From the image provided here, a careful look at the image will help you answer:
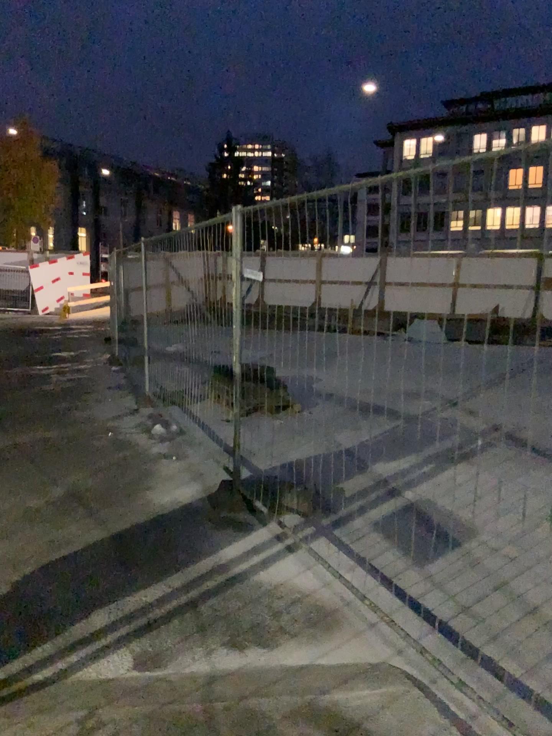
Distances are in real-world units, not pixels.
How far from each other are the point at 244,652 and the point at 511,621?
1221 millimetres

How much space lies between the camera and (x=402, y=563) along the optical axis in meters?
3.32

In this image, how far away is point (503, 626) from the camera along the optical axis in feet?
8.89

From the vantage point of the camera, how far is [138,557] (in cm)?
331

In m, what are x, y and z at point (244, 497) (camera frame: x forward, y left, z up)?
(4.00, 0.20, -0.90)

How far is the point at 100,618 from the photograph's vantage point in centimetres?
274

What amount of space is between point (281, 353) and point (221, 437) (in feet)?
4.14

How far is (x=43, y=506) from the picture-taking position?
4.00 metres

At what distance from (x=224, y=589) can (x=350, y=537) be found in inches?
35.6

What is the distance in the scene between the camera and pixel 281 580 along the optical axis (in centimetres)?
308

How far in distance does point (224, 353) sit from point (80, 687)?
2646mm

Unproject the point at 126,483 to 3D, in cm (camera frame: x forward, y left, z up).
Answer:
(440, 107, -89)

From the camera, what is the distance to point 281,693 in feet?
7.32

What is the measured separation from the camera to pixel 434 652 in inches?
97.2

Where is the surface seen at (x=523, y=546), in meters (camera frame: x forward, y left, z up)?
(3.47, -1.41, -1.06)

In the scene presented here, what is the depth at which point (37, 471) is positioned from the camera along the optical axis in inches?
183

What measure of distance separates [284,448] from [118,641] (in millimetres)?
1292
